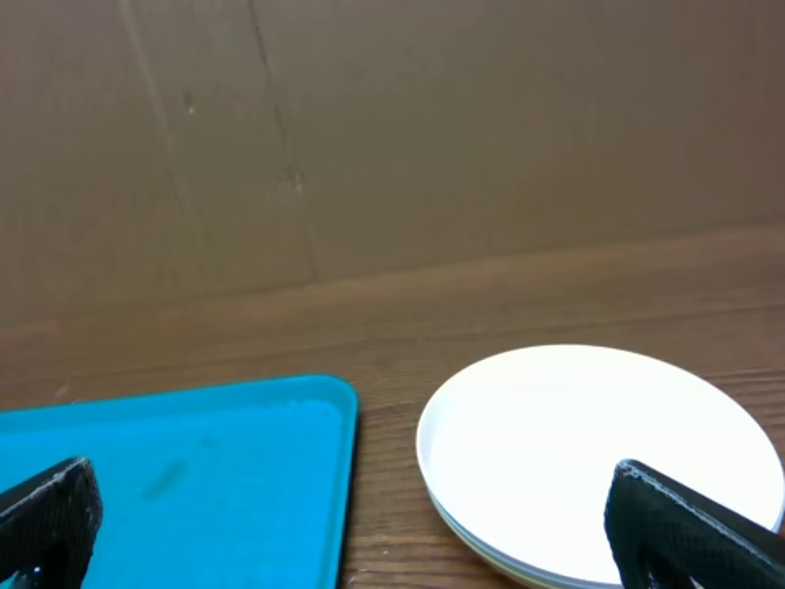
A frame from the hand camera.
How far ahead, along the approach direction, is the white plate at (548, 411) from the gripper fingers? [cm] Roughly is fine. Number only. 22
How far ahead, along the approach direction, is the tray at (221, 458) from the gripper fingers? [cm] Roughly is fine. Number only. 23
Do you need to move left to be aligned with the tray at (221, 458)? yes
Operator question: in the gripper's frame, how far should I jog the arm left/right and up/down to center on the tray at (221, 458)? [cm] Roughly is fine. left 10 / down 20
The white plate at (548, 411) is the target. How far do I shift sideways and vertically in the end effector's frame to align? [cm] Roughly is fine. right 13 / down 15
